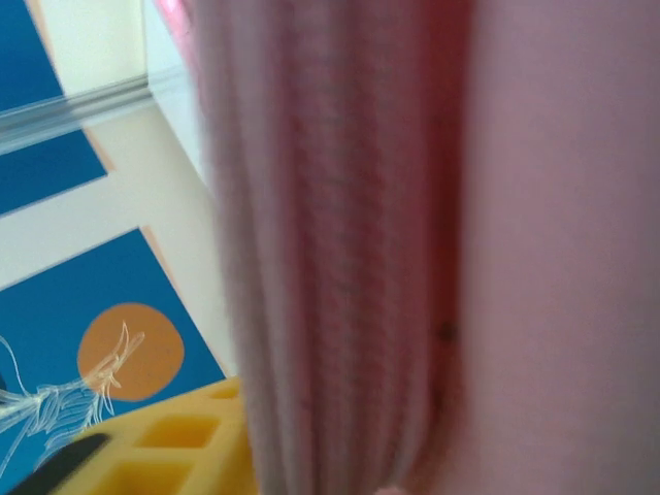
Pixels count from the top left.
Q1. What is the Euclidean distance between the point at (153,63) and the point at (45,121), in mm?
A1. 225 mm.

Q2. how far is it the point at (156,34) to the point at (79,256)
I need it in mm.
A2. 379 mm.

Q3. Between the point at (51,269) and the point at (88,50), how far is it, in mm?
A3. 353 mm.

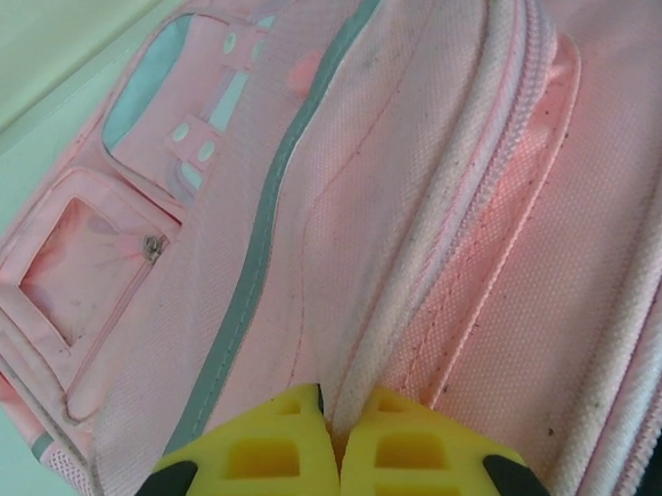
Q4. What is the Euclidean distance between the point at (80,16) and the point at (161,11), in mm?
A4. 69 mm.

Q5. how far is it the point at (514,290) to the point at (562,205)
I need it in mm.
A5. 21 mm.

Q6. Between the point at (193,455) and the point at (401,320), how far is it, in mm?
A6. 39 mm.

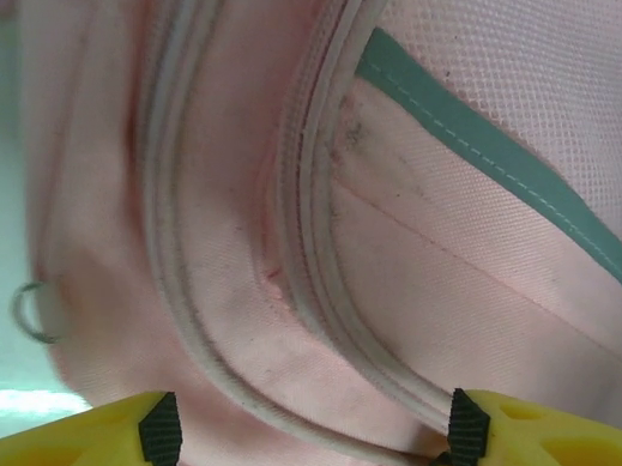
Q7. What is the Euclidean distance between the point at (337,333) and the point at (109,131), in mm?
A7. 77 mm.

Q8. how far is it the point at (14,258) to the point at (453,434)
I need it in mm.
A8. 145 mm.

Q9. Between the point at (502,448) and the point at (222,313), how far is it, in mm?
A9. 76 mm.

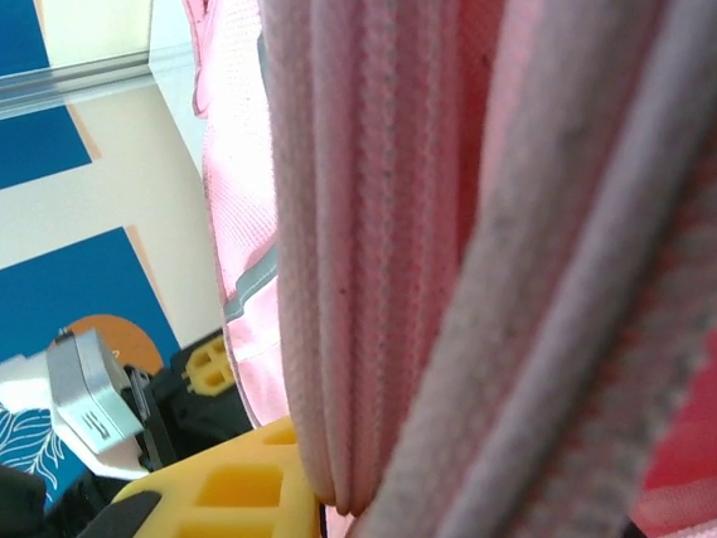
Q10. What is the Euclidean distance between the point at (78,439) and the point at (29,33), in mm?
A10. 633 mm.

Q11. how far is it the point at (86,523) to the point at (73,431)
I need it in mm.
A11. 78 mm.

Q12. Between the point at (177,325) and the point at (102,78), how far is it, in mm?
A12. 403 mm.

